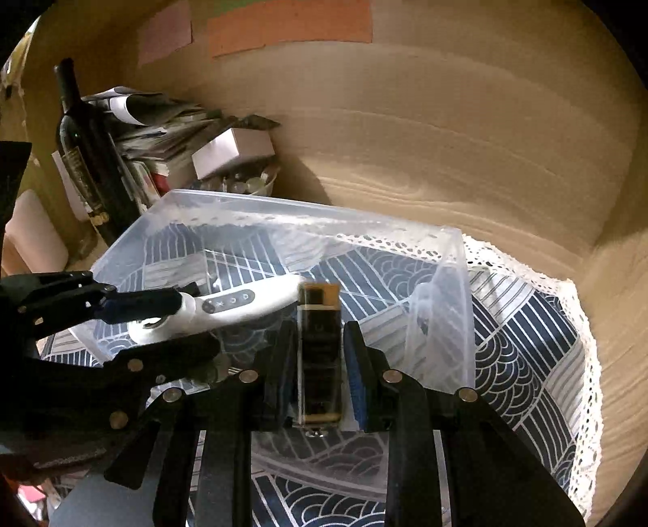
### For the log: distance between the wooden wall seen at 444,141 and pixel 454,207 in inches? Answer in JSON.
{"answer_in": 3.0}

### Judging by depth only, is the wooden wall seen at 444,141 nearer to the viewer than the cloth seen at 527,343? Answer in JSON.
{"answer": false}

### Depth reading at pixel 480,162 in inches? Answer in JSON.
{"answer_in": 7.4}

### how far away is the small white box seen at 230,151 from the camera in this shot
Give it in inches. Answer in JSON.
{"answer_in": 8.8}

